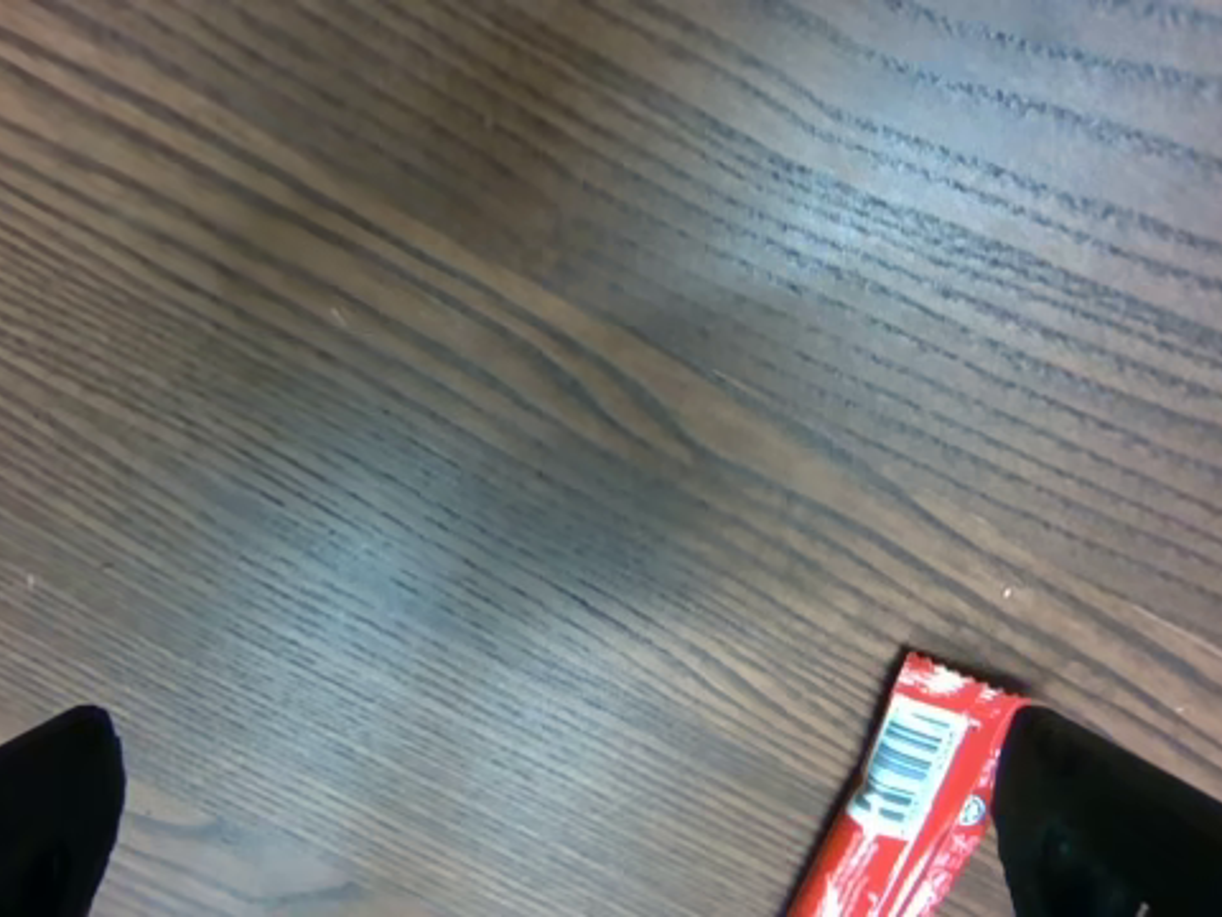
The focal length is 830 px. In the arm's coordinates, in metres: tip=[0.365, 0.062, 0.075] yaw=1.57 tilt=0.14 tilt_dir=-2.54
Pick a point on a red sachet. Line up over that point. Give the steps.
Red sachet: at (902, 841)
Going straight down, the gripper lands at: (573, 493)
Gap right in the picture ≈ 0.080 m
Gap up in the picture ≈ -0.085 m
Picture right, in the arm's axes = (cos(yaw), sin(yaw)) = (cos(1.57), sin(1.57)) = (0.001, 1.000)
Picture up, in the arm's axes = (-sin(yaw), cos(yaw)) = (-1.000, 0.001)
Move = gap right · picture right + gap up · picture up = 0.080 · (0.001, 1.000) + (-0.085) · (-1.000, 0.001) = (0.085, 0.080) m
Goal = tip + move = (0.365, 0.062) + (0.085, 0.080) = (0.450, 0.142) m
Length of the move = √(0.085² + 0.080²) = 0.117 m
Lined up before the move (within 0.02 m)? 0.117 ≥ 0.02, so no
